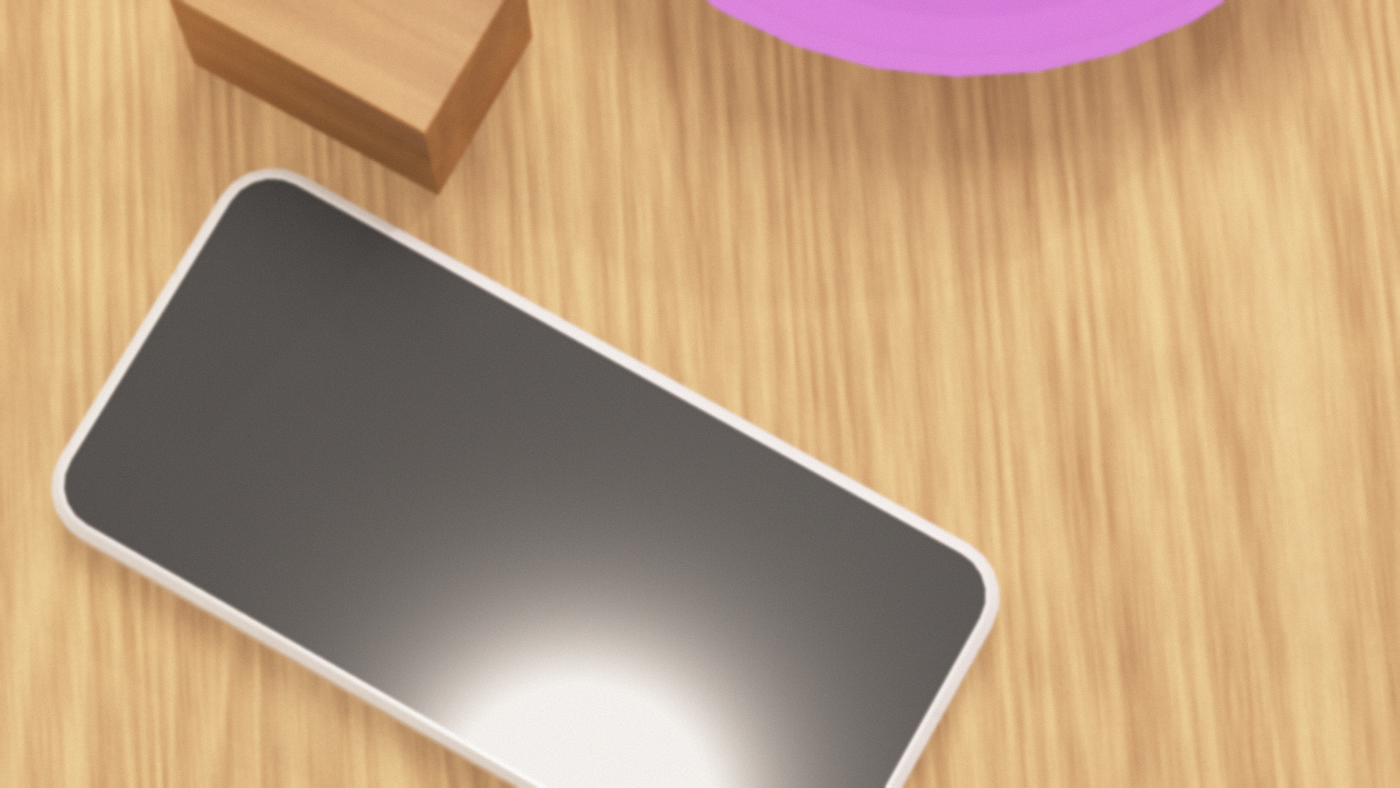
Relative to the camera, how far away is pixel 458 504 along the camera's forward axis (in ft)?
2.228

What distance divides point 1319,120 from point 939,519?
9.3 cm

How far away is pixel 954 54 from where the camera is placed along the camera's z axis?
2.242 ft

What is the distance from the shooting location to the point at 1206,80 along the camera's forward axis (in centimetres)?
70.4

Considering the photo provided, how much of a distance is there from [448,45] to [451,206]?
0.039m

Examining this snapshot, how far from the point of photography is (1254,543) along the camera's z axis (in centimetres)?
68.6

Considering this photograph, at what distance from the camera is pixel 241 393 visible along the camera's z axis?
0.683m

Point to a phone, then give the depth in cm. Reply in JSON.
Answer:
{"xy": [509, 521], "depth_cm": 67.9}

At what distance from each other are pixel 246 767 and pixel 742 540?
0.286 feet

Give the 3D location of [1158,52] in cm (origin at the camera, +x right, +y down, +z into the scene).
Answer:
(7.6, -5.7, 70.5)

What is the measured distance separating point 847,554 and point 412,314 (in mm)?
81

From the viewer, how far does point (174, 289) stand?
0.688 metres

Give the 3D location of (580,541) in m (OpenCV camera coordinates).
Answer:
(-0.019, 0.024, 0.678)

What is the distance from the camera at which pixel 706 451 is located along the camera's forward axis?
681 millimetres

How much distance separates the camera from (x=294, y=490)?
0.680 m
